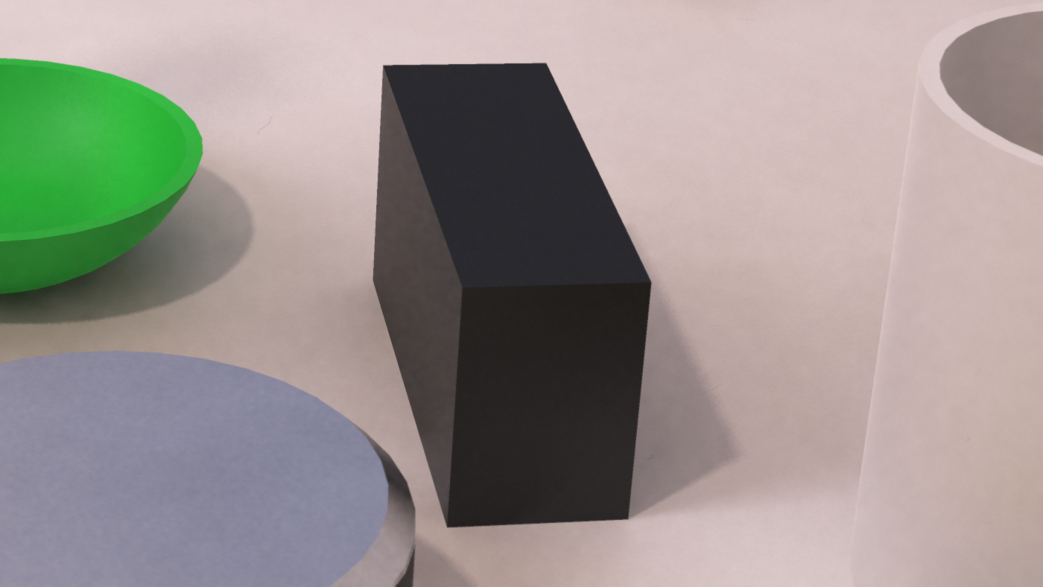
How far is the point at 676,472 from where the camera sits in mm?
478

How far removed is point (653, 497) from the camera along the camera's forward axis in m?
0.47

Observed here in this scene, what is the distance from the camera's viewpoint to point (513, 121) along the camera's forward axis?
19.46 inches

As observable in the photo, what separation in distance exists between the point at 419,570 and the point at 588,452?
1.32 inches

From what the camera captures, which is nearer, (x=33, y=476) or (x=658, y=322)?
(x=33, y=476)

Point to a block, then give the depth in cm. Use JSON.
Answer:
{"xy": [508, 296], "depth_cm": 44.1}

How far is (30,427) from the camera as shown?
41.0 cm

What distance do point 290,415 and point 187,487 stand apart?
25 mm

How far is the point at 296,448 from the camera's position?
40.9 cm

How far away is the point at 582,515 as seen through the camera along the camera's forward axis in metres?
0.46

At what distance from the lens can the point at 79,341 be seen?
1.655ft

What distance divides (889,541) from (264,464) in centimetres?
9.8

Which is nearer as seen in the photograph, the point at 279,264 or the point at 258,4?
the point at 279,264

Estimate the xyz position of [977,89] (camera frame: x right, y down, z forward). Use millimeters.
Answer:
(70, -31, 442)

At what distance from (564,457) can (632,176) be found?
0.13 meters

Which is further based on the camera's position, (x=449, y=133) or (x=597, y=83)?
(x=597, y=83)

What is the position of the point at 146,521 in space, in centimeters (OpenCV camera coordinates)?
(-5.1, 3.1, 39.0)

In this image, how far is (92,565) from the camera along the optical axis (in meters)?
0.38
